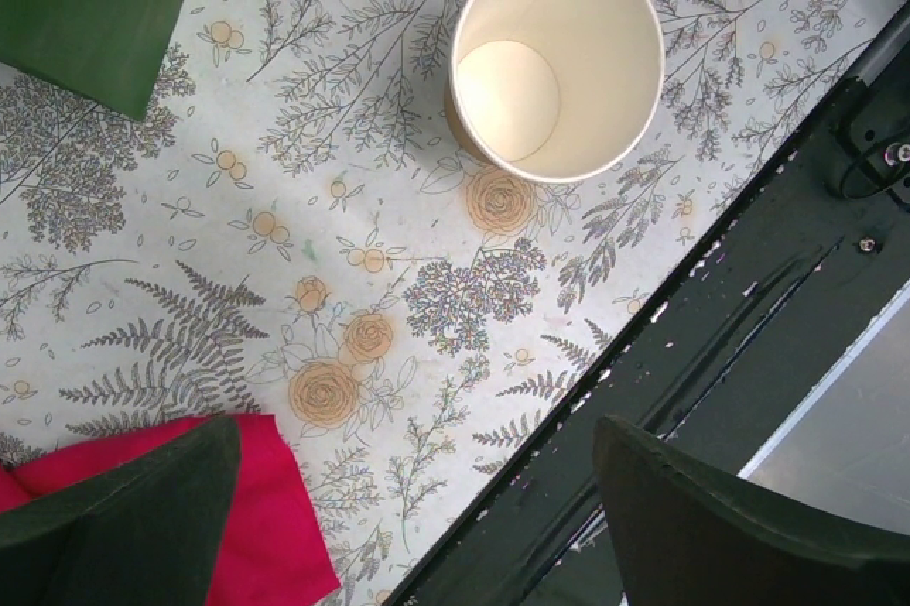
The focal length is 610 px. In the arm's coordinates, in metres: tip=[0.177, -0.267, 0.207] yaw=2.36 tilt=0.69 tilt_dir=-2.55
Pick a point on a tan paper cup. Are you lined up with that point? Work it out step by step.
Tan paper cup: at (556, 60)
Going straight down, the gripper lands at: (367, 312)
Gap right in the image ~ 0.096 m
Gap up in the image ~ 0.130 m
Image right, in the arm's axes = (cos(yaw), sin(yaw)) = (cos(2.36), sin(2.36)) = (-0.710, 0.704)
Image up, in the arm's axes = (-sin(yaw), cos(yaw)) = (-0.704, -0.710)
Move = gap right * image right + gap up * image up = 0.096 * (-0.710, 0.704) + 0.130 * (-0.704, -0.710) = (-0.160, -0.025) m
Target = tip + move = (0.177, -0.267) + (-0.160, -0.025) = (0.017, -0.292) m
Length of the move = sqrt((-0.160)**2 + (-0.025)**2) = 0.162 m
Lined up (within 0.02 m)? 0.162 >= 0.02, so no
